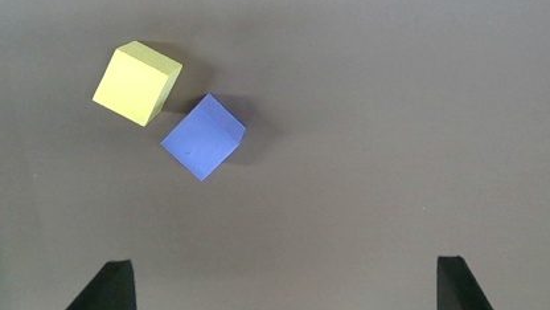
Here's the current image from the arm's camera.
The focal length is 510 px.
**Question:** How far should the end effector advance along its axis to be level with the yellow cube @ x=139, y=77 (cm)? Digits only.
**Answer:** 36.5

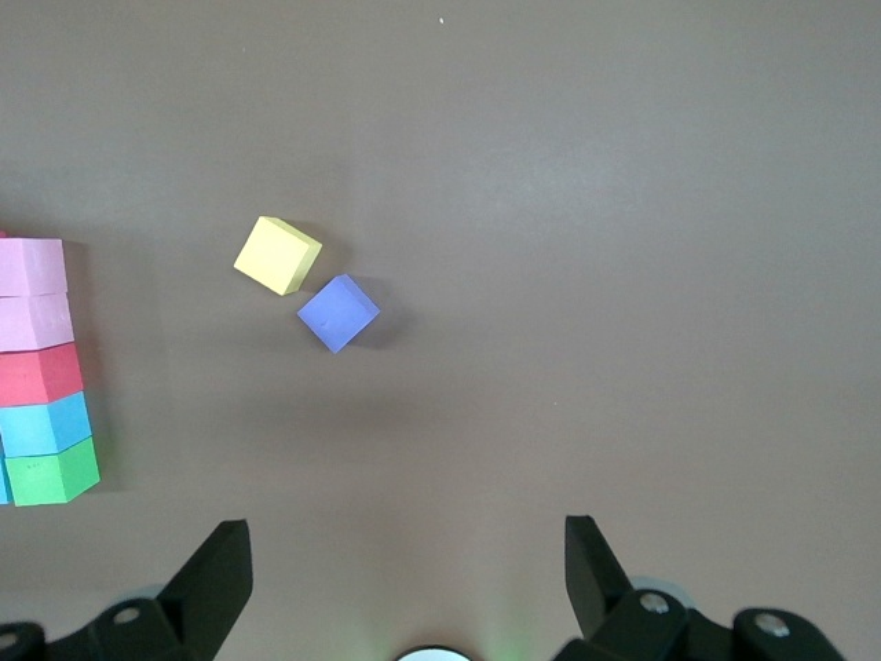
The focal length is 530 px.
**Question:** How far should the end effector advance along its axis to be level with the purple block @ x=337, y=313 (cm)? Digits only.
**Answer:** 41.4

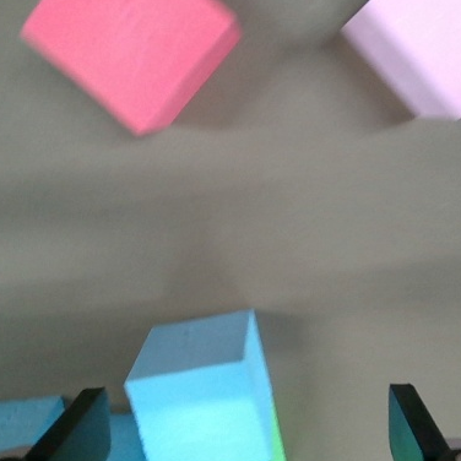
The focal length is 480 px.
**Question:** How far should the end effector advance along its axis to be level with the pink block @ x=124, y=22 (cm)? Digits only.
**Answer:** 3.6

